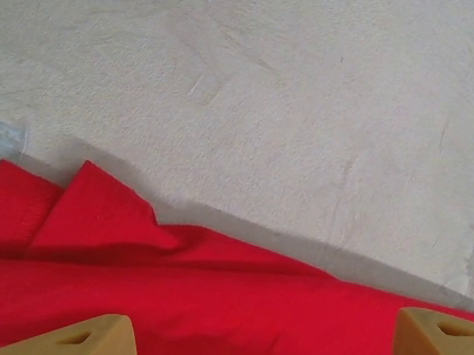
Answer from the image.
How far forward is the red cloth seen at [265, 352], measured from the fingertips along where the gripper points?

~7.6 cm

